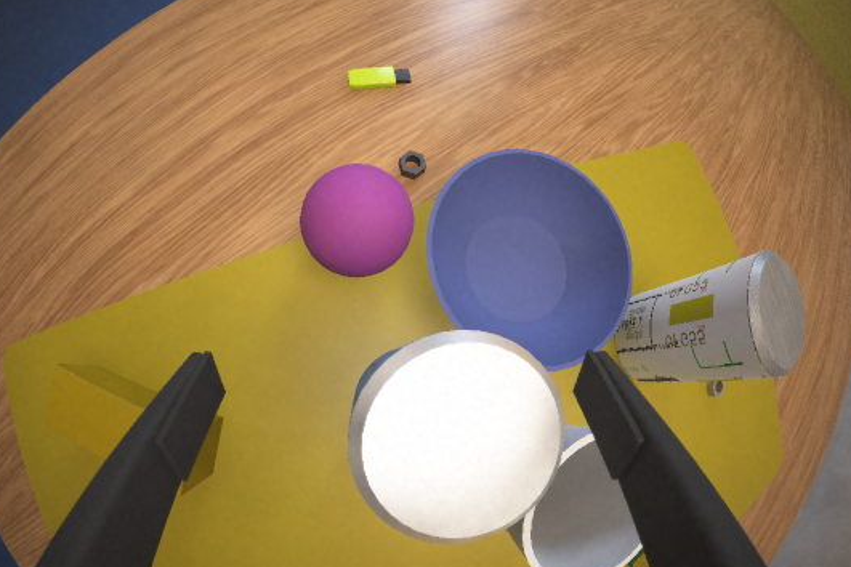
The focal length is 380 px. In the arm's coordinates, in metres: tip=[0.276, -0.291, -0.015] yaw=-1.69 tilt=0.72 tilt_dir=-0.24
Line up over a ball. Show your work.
Ball: pixel (356, 220)
Spot straight below the gripper: (398, 379)
Offset right in the image ≈ -0.013 m
Offset up in the image ≈ 0.069 m
Image right, in the arm's axes = (cos(yaw), sin(yaw)) = (cos(-1.69), sin(-1.69)) = (-0.119, -0.993)
Image up, in the arm's axes = (-sin(yaw), cos(yaw)) = (0.993, -0.119)
Move = offset right × image right + offset up × image up = -0.013 × (-0.119, -0.993) + 0.069 × (0.993, -0.119) = (0.070, 0.005) m
New position = tip + move = (0.276, -0.291) + (0.070, 0.005) = (0.346, -0.286) m
Distance to move = √(0.070² + 0.005²) = 0.070 m
Lined up already (within 0.02 m)? 0.070 ≥ 0.02, so no
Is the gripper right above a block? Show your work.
Block: pixel (109, 412)
Spot straight below the gripper: (398, 379)
Offset right in the image ≈ -0.143 m
Offset up in the image ≈ -0.030 m
Image right, in the arm's axes = (cos(yaw), sin(yaw)) = (cos(-1.69), sin(-1.69)) = (-0.119, -0.993)
Image up, in the arm's axes = (-sin(yaw), cos(yaw)) = (0.993, -0.119)
Move = offset right × image right + offset up × image up = -0.143 × (-0.119, -0.993) + (-0.030) × (0.993, -0.119) = (-0.013, 0.146) m
New position = tip + move = (0.276, -0.291) + (-0.013, 0.146) = (0.263, -0.145) m
Distance to move = √((-0.013)² + 0.146²) = 0.147 m
Lined up (within 0.02 m)? 0.147 ≥ 0.02, so no
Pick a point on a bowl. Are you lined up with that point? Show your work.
Bowl: pixel (531, 255)
Spot straight below the gripper: (398, 379)
Offset right in the image ≈ 0.098 m
Offset up in the image ≈ 0.071 m
Image right, in the arm's axes = (cos(yaw), sin(yaw)) = (cos(-1.69), sin(-1.69)) = (-0.119, -0.993)
Image up, in the arm's axes = (-sin(yaw), cos(yaw)) = (0.993, -0.119)
Move = offset right × image right + offset up × image up = 0.098 × (-0.119, -0.993) + 0.071 × (0.993, -0.119) = (0.059, -0.106) m
New position = tip + move = (0.276, -0.291) + (0.059, -0.106) = (0.335, -0.397) m
Distance to move = √(0.059² + (-0.106)²) = 0.121 m
Lined up (within 0.02 m)? 0.121 ≥ 0.02, so no
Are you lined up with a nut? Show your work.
Nut: pixel (417, 160)
Spot straight below the gripper: (398, 379)
Offset right in the image ≈ 0.024 m
Offset up in the image ≈ 0.135 m
Image right, in the arm's axes = (cos(yaw), sin(yaw)) = (cos(-1.69), sin(-1.69)) = (-0.119, -0.993)
Image up, in the arm's axes = (-sin(yaw), cos(yaw)) = (0.993, -0.119)
Move = offset right × image right + offset up × image up = 0.024 × (-0.119, -0.993) + 0.135 × (0.993, -0.119) = (0.131, -0.040) m
New position = tip + move = (0.276, -0.291) + (0.131, -0.040) = (0.407, -0.331) m
Distance to move = √(0.131² + (-0.040)²) = 0.137 m
Lined up (within 0.02 m)? 0.137 ≥ 0.02, so no
